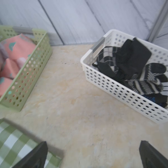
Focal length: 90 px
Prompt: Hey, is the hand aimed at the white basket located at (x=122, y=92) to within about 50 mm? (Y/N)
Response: N

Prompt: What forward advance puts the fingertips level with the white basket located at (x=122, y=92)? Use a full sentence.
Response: Ignoring sideways offset, the white basket located at (x=122, y=92) is ahead of the fingertips along the gripper's pointing direction by 175 mm.

